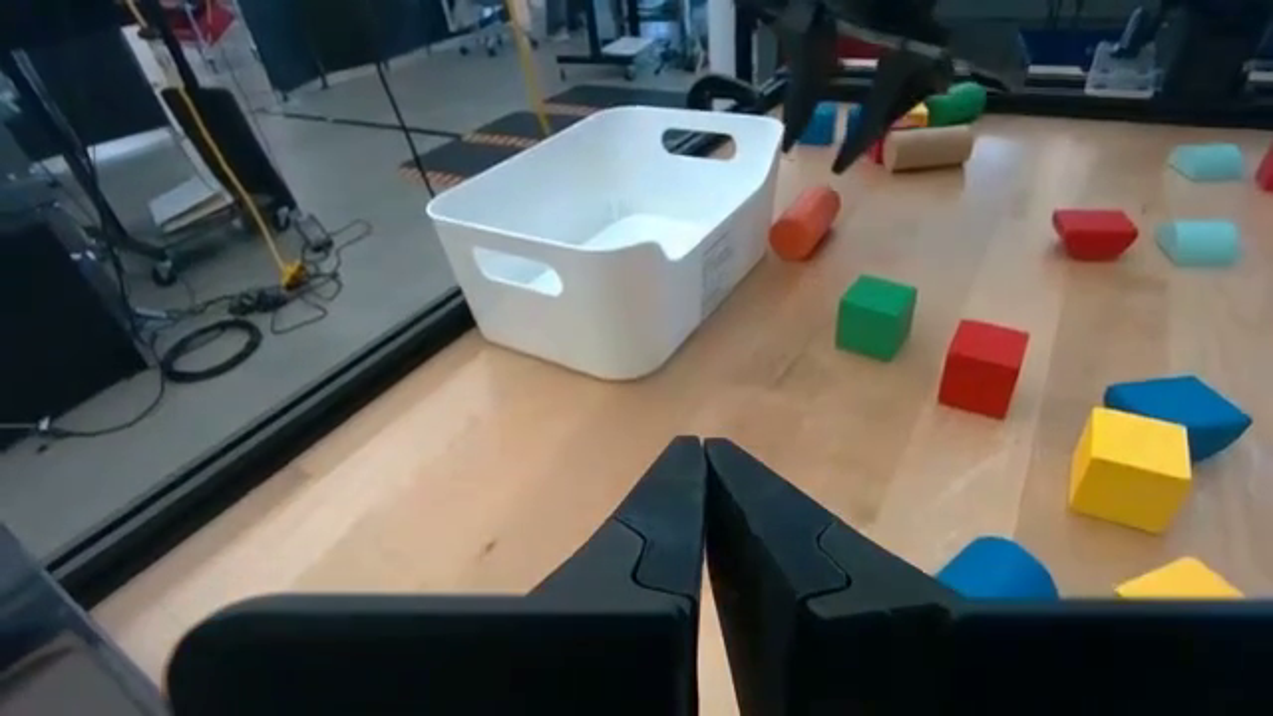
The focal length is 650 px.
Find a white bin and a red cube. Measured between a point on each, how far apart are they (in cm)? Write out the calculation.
White bin: at (559, 267), depth ≈ 29.5 cm
Red cube: at (987, 347), depth ≈ 28.5 cm
Offset in the image plane ≈ 19.4 cm
Depth offset = 29.5 - 28.5 = 1.0 cm
Distance = √(offset in the image plane² + depth offset²) = √(19.4² + 1.0²) = 19.4 cm
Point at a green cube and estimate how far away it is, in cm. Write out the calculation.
Position in the image: (878, 305)
Edges: (865, 353), (885, 278)
Size in pixels = √((885 - 865)² + (353 - 278)²) = 78 px
Real size ≈ 4.0 cm
Distance from the camera = focal length · real size / size in pixels = 650 · 4.0 / 78 = 33.3 cm
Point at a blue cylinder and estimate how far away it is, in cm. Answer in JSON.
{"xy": [991, 569], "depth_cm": 19.7}
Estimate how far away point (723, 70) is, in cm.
249.1
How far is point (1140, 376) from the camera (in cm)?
30.3
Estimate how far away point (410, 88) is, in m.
4.481
